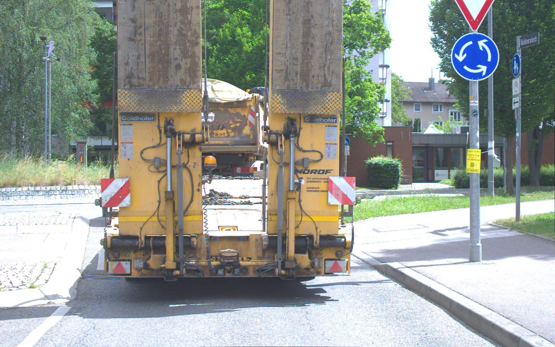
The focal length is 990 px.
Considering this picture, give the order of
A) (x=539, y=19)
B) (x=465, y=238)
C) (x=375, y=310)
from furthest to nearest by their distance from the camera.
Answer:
(x=539, y=19), (x=465, y=238), (x=375, y=310)

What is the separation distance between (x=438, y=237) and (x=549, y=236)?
1.78 metres

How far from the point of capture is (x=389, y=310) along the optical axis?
978 centimetres

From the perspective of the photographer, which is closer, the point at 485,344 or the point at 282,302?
the point at 485,344

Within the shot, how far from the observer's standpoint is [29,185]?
30604mm

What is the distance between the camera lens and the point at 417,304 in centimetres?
1013

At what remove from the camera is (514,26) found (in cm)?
2962

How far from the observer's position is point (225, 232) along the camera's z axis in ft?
33.3

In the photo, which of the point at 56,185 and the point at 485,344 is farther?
the point at 56,185

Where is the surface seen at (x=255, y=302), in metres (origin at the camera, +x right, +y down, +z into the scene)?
(-0.21, 1.37, 10.28)

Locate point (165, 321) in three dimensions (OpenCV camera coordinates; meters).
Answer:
(-1.03, 1.41, 9.27)

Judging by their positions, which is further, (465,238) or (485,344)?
(465,238)

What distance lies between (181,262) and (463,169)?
58367 millimetres

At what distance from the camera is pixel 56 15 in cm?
5470

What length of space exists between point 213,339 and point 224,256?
1.73 metres

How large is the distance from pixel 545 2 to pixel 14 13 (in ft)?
104

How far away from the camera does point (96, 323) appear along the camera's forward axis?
357 inches

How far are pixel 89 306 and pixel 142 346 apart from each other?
206 centimetres

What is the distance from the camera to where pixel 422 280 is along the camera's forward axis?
11082mm

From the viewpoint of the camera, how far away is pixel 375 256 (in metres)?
14.5

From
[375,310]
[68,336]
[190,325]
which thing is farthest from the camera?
[375,310]

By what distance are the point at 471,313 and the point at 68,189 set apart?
23.1 m

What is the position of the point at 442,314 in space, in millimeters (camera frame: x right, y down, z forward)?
(1601, 1375, 9485)
